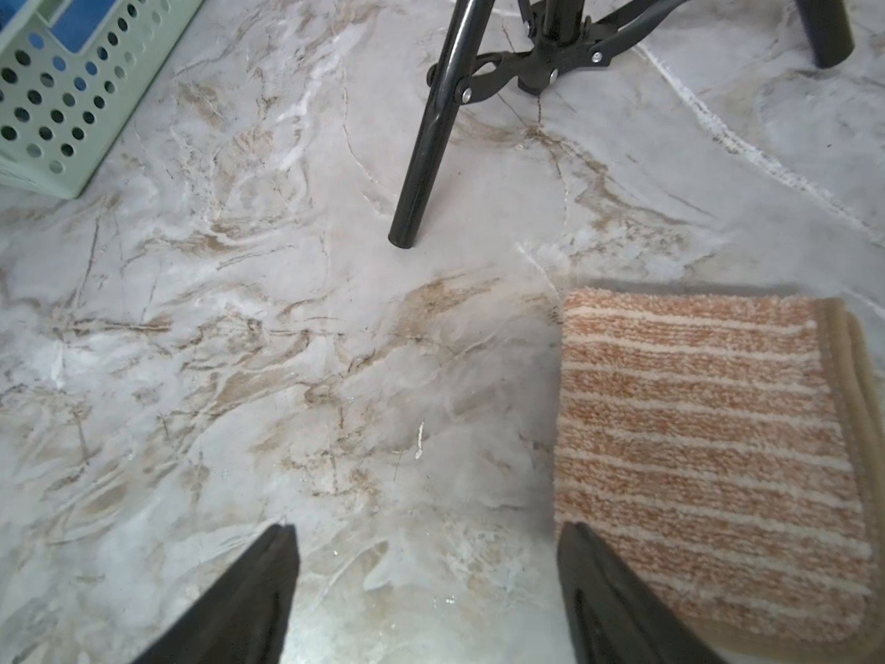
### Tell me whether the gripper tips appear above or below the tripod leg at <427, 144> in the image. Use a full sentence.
In the image, the gripper tips are below the tripod leg at <427, 144>.

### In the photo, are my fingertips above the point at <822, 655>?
Yes.

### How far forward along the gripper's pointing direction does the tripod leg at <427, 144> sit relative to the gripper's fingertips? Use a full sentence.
The forward offset of the tripod leg at <427, 144> from the gripper's fingertips along the gripper's pointing direction is 14.6 centimeters.

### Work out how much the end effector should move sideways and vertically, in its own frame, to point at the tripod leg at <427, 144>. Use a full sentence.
The sideways and vertical offset from the gripper's axis to the tripod leg at <427, 144> is 0.3 centimeters left and 8.2 centimeters up.

